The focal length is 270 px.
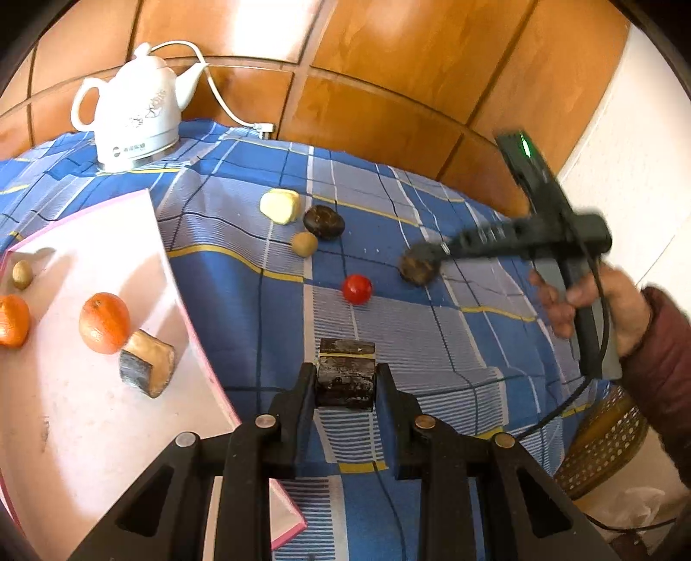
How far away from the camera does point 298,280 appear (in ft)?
0.74

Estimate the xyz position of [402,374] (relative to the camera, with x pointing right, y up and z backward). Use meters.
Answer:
(0.046, -0.058, -0.198)

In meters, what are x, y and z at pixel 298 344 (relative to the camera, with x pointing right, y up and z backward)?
(-0.032, -0.031, -0.185)

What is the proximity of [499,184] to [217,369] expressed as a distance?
77.1 cm

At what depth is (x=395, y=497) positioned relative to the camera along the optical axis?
0.13 metres

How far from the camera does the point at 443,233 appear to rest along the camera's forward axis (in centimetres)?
39.4

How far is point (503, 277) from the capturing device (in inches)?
15.13

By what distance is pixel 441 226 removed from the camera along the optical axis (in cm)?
40.8

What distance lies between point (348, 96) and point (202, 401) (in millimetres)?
544

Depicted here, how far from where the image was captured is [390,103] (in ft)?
1.39

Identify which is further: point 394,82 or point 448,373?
point 394,82

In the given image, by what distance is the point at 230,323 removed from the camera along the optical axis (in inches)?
6.34

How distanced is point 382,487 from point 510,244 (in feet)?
0.59

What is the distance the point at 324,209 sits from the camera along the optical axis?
275 mm

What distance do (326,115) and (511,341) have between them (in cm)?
51.1

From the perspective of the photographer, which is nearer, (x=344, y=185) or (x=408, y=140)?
(x=344, y=185)

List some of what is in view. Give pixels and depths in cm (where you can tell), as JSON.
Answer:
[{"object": "wooden wall panels", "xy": [389, 86], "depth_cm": 39.4}, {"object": "blue checked cloth", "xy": [432, 345], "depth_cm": 23.2}, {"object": "white kettle", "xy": [134, 117]}, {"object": "wicker basket", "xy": [605, 445]}, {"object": "small tan fruit", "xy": [22, 274]}, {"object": "pink tray", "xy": [108, 432]}]

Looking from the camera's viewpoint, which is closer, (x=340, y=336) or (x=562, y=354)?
(x=340, y=336)
